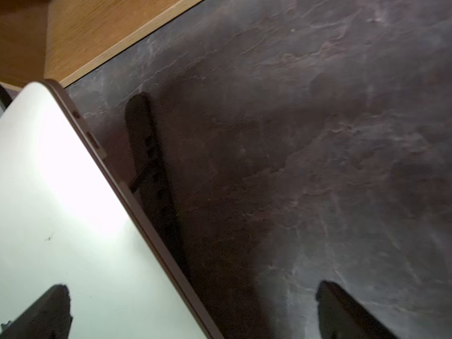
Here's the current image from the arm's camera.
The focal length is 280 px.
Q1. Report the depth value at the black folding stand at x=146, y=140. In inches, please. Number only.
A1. 10.0

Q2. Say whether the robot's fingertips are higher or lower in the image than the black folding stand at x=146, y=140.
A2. lower

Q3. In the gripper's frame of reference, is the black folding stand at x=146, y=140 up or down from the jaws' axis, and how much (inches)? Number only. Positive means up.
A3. -0.9

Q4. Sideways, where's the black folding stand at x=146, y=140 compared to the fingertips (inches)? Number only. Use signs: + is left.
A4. +1.6

